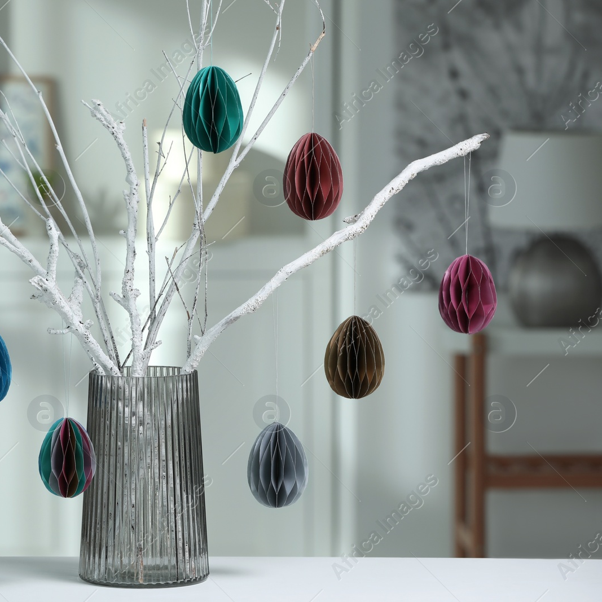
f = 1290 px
Which sits closer to the camera, pixel (477, 347) or the brown paper egg seen at (312, 178), in this frame? Reply in plain English. -> When pixel (477, 347) and the brown paper egg seen at (312, 178) are compared by distance to the camera, the closer is the brown paper egg seen at (312, 178).
Identify whichever of the gray paper egg seen at (277, 466) and pixel (67, 516) lies farther from the camera. Reply in plain English. -> Of the two, the gray paper egg seen at (277, 466) and pixel (67, 516), the farther is pixel (67, 516).
I'm trying to figure out if pixel (409, 137) or the teal paper egg seen at (212, 110) is closer to the camera. Which? Reply in plain English. -> Of the teal paper egg seen at (212, 110) and pixel (409, 137), the one nearer the lens is the teal paper egg seen at (212, 110).
For the log: distance between the ribbed glass vase seen at (144, 481) and the brown paper egg seen at (312, 178) (m)? Reply in plain English. -> From the ribbed glass vase seen at (144, 481) to the brown paper egg seen at (312, 178) it is 0.36 m.
Which has the larger distance to the camera, pixel (304, 27) or the ribbed glass vase seen at (144, 481)? Reply in plain English. -> Depth comparison of pixel (304, 27) and the ribbed glass vase seen at (144, 481): the farther is pixel (304, 27).
In the actual world, the gray paper egg seen at (277, 466) is how far from the teal paper egg seen at (212, 110) (m)? Reply in plain English. -> The estimated distance from the teal paper egg seen at (212, 110) to the gray paper egg seen at (277, 466) is 0.38 m.
